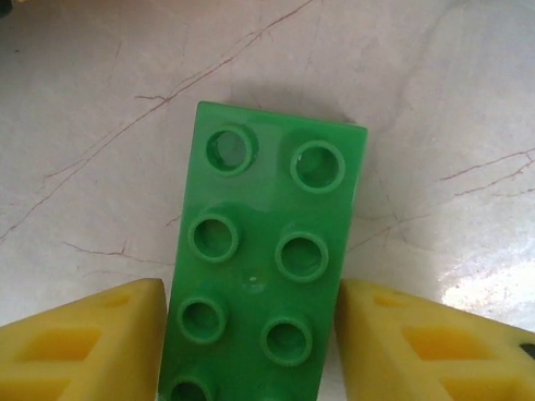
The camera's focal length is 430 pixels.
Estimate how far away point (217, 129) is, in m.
0.078
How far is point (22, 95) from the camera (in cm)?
10.7
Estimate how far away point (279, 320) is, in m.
0.077
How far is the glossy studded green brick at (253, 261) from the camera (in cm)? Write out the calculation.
Physical span ~ 3.1 cm
Edge pixels: (177, 250), (340, 275)
Span in the image = sqrt((340 - 177)**2 + (275 - 250)**2) = 165 px
Depth = focal length * physical span / span in the image = 430 * 3.1 / 165 = 8.1 cm
